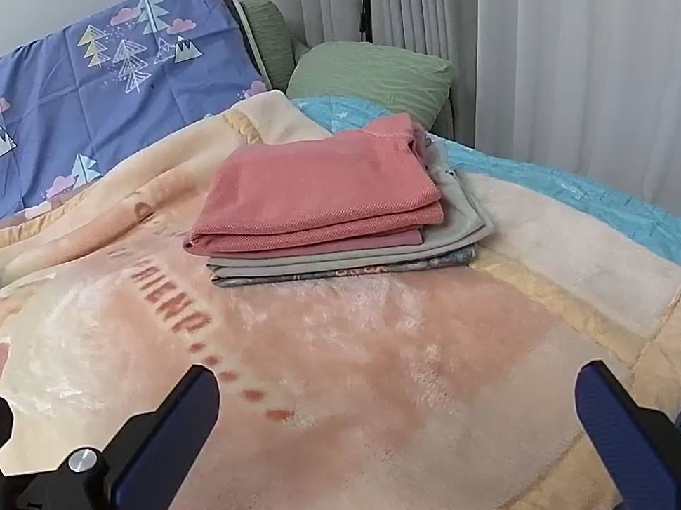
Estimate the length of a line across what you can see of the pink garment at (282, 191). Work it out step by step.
Physical size: about 19.1 cm
Endpoints: (203, 205), (425, 168)
Size in the image = sqrt((425 - 203)^2 + (205 - 168)^2) = 225 px
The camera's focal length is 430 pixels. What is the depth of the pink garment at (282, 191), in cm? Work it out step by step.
Depth = focal length * physical size / size in the image = 430 * 19.1 / 225 = 36.5 cm
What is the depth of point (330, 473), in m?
0.21
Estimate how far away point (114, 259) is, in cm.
43.3
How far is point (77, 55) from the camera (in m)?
0.87
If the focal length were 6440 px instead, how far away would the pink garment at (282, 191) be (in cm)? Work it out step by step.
Depth = focal length * physical size / size in the image = 6440 * 19.1 / 225 = 546.7 cm
